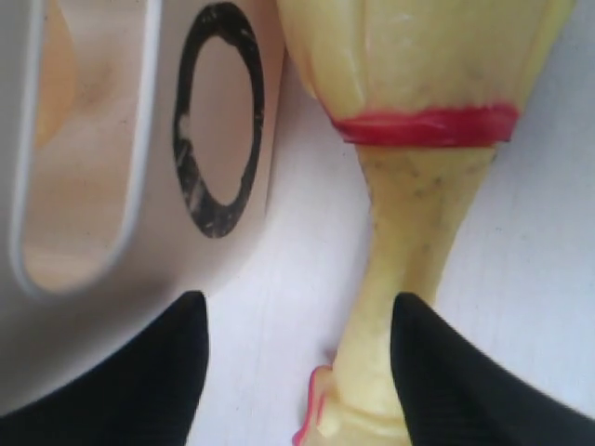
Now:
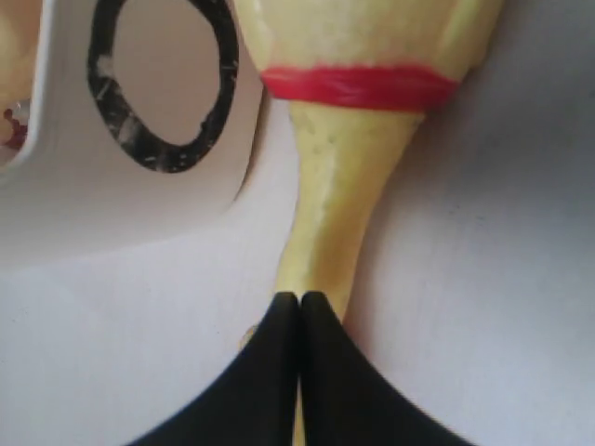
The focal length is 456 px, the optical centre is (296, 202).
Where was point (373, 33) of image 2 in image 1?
[481, 77]
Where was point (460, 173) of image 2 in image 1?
[493, 198]
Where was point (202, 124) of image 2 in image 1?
[241, 178]
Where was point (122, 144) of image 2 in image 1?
[191, 213]
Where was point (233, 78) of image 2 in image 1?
[261, 127]
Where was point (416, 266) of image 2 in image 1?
[462, 291]
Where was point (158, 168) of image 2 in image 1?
[213, 234]
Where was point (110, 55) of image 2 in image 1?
[188, 113]
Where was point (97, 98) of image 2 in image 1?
[178, 164]
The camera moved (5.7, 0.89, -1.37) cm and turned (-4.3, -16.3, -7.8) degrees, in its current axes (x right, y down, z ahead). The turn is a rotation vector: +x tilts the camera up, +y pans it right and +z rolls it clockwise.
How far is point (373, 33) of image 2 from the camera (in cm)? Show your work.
Same point in image 1: (481, 77)
Lens distortion: small
With the camera's turn undone = (481, 77) rotated by (4.3, 16.3, 7.8) degrees = (687, 54)
Disparity in x = 687 - 373 = 314 px
Pixels from centre = 687 - 296 = 391 px
Depth = (focal length * move right - pixels from centre * move ahead) / disparity = (456 * 5.7 - 391 * (-1.37)) / 314 = (2599.2 - (-535.67)) / 314 = 3134.87 / 314 = 10.0 cm
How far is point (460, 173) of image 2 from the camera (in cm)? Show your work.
Same point in image 1: (493, 198)
Lens distortion: small
With the camera's turn undone = (493, 198) rotated by (4.3, 16.3, 7.8) degrees = (675, 202)
Disparity in x = 675 - 460 = 215 px
Pixels from centre = 675 - 296 = 379 px
Depth = (focal length * move right - pixels from centre * move ahead) / disparity = (456 * 5.7 - 379 * (-1.37)) / 215 = (2599.2 - (-519.23)) / 215 = 3118.43 / 215 = 14.5 cm
